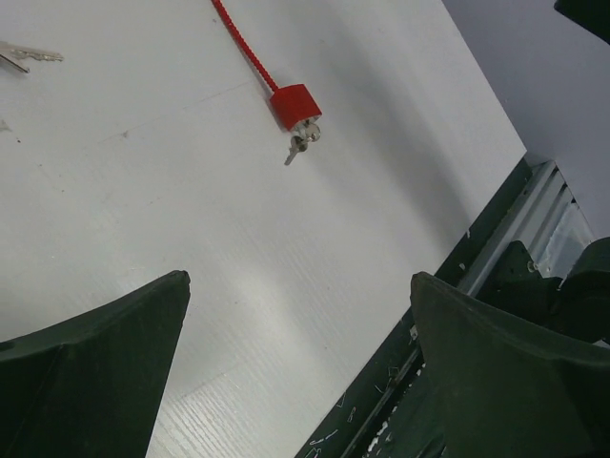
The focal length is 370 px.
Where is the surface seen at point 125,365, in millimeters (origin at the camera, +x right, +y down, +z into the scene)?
(-49, 36, 99)

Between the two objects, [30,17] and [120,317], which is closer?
[120,317]

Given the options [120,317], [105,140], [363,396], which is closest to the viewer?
[120,317]

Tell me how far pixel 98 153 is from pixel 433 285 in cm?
20.8

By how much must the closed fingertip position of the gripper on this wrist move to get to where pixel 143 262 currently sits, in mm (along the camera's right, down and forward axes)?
(-96, -1, 76)

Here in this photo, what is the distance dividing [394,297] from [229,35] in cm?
26.1

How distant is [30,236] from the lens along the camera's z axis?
19.7 centimetres

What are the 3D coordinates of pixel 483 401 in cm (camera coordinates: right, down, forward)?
(4.4, 4.1, 9.1)

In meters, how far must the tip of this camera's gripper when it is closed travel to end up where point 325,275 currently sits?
0.147

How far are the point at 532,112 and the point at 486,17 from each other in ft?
0.512

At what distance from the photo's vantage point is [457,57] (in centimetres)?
49.2

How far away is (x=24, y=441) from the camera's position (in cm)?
6.6

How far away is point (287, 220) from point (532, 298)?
248mm

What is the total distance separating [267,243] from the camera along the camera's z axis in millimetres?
274

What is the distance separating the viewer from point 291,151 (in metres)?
0.305

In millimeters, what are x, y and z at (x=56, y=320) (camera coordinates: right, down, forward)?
(-134, 46, 195)

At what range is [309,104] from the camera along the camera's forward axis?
30.3cm

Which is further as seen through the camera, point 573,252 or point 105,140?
point 573,252

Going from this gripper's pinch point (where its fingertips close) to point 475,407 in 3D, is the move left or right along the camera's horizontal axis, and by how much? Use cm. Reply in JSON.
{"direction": "right", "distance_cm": 4.8}

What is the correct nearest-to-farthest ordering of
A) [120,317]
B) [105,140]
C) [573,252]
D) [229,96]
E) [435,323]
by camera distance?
[120,317]
[435,323]
[105,140]
[229,96]
[573,252]

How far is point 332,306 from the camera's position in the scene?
0.291 metres

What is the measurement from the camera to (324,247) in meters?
0.301

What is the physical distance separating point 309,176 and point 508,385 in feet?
0.810

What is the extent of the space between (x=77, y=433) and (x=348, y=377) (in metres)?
0.231

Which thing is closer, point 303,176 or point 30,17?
point 30,17

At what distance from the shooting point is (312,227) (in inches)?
11.77

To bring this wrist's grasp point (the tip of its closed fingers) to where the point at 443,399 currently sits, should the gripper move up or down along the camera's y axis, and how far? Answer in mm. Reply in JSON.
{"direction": "down", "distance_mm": 34}
